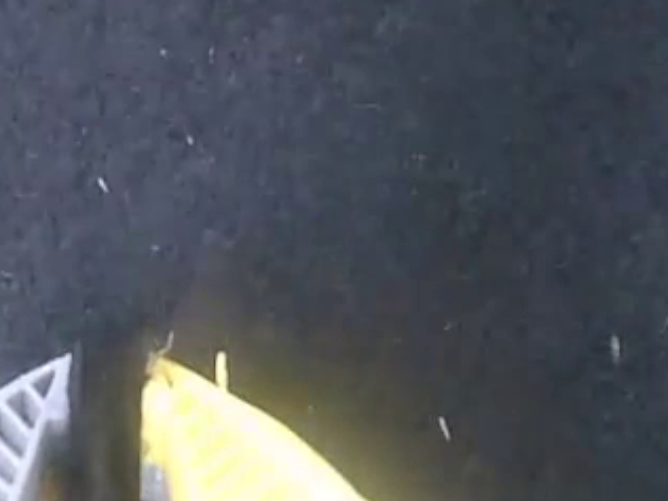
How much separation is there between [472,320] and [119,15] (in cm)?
7.0

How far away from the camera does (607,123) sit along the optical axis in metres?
0.15

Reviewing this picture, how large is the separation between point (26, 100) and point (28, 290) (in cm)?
2.8

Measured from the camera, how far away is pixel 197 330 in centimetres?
14.0

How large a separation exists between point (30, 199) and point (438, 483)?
0.07 metres

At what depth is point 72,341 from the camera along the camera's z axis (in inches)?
5.36

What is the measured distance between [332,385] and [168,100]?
0.161 ft

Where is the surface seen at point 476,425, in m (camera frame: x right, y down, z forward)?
(0.021, 0.026, 0.148)

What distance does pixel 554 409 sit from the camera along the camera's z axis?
150mm

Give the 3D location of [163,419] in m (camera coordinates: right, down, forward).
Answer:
(-0.021, 0.021, 0.118)

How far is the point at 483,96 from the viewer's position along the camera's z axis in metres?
0.15

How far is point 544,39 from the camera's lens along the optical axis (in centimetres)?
15.4

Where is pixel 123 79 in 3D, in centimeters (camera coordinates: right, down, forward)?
(-3.1, -2.6, 14.0)

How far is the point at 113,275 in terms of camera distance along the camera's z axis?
0.14m

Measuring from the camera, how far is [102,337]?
0.14 metres

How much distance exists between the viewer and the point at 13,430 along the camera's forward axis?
0.11m

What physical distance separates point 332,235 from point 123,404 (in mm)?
40
